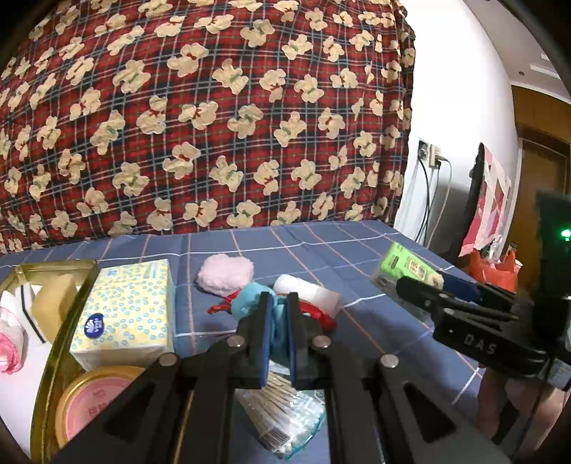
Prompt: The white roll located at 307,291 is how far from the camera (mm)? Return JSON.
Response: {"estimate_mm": 241}

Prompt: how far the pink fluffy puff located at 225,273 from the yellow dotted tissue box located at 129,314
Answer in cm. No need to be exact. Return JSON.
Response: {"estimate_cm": 14}

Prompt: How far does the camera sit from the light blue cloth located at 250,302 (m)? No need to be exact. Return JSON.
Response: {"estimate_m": 0.12}

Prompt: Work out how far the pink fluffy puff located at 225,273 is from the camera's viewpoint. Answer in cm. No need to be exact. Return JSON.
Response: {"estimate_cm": 26}

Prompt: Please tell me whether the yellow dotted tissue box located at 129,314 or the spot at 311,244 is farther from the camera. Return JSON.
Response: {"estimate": "spot at 311,244"}

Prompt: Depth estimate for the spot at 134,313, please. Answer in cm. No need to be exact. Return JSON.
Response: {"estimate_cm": 14}

